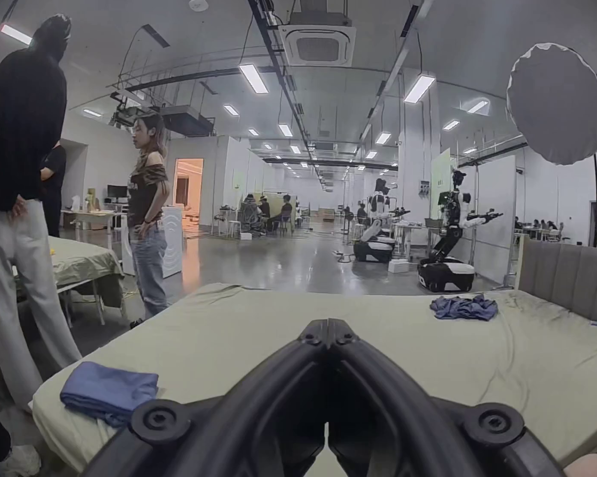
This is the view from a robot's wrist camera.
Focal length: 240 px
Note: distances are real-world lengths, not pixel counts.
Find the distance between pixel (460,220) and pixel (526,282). roughly 63.0 in
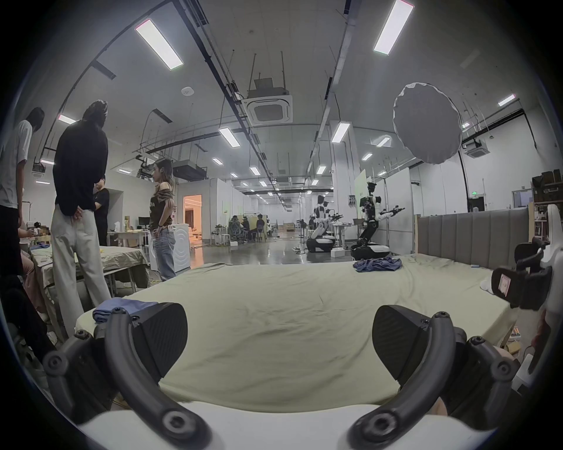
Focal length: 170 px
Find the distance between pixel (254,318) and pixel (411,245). roughly 129.4 in
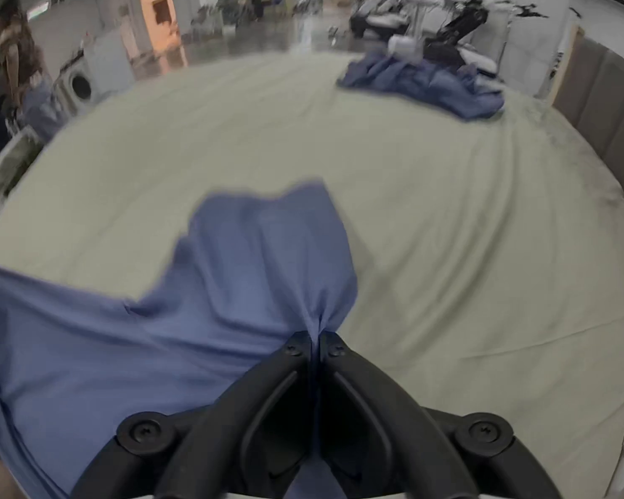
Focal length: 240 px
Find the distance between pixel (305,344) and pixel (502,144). roughly 16.9 in
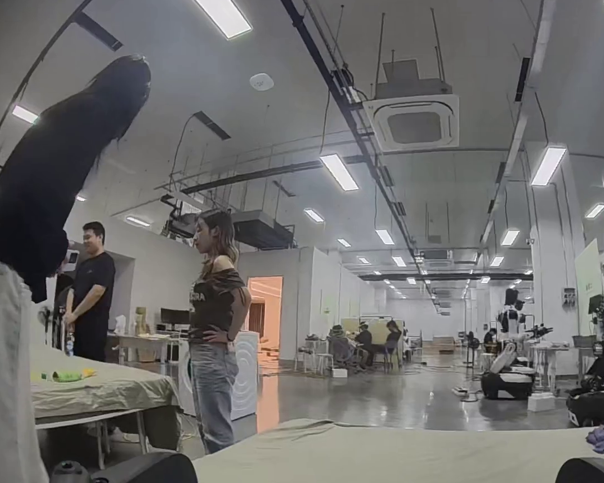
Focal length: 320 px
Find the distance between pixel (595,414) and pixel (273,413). roughly 127.2 in
